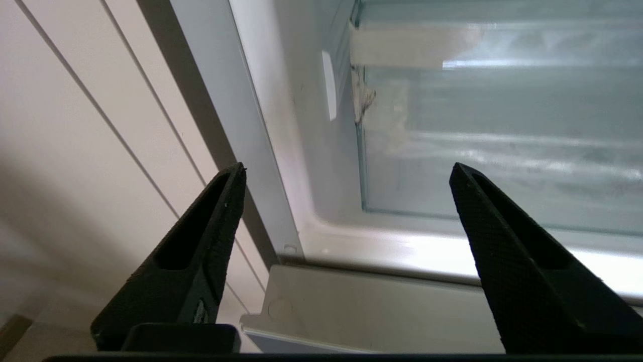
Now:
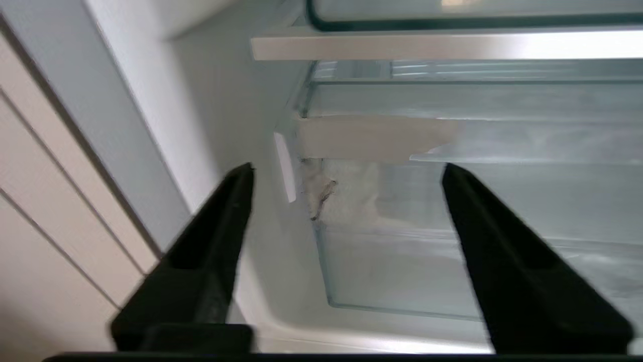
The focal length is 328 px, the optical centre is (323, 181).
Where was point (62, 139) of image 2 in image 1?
[149, 46]
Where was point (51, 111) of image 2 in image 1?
[144, 19]
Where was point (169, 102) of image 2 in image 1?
out of view
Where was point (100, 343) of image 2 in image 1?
hidden
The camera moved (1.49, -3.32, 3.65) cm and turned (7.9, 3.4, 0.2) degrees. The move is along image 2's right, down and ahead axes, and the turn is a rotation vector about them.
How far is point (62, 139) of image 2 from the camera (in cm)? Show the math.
Match in image 1: (149, 46)
Lens distortion: small
With the camera's turn undone = (149, 46) rotated by (-7.9, -3.4, -0.2) degrees = (132, 93)
Parallax in x = 132 − 62 = 70 px
Pixels from centre = 132 − 323 = -191 px
Depth = (focal length × move right − pixels from centre × move ahead) / parallax = (328 × 1.49 − (-191) × 3.65) / 70 = (488.72 − (-697.15)) / 70 = 1185.87 / 70 = 16.9 cm
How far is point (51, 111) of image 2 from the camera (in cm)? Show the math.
Match in image 1: (144, 19)
Lens distortion: small
With the camera's turn undone = (144, 19) rotated by (-7.9, -3.4, -0.2) degrees = (128, 68)
Parallax in x = 128 − 51 = 77 px
Pixels from centre = 128 − 323 = -195 px
Depth = (focal length × move right − pixels from centre × move ahead) / parallax = (328 × 1.49 − (-195) × 3.65) / 77 = (488.72 − (-711.75)) / 77 = 1200.47 / 77 = 15.6 cm
